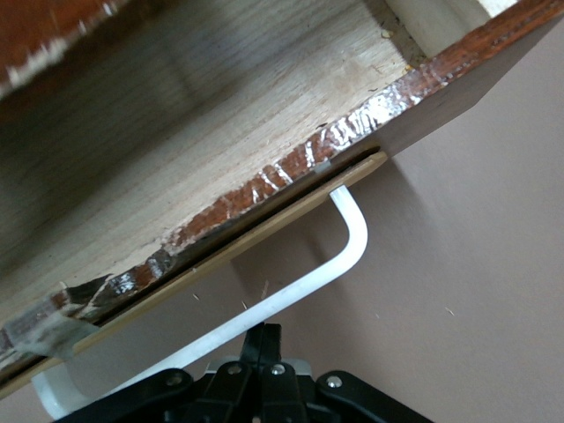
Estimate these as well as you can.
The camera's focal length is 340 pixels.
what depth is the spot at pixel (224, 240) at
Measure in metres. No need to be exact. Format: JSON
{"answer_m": 0.13}

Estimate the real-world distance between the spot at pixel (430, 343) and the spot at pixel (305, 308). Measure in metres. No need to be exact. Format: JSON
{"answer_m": 0.10}

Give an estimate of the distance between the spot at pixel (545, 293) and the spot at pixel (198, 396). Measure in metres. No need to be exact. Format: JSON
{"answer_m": 0.27}

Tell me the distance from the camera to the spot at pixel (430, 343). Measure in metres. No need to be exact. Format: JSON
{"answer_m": 0.27}

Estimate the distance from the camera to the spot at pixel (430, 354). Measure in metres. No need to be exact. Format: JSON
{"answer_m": 0.27}

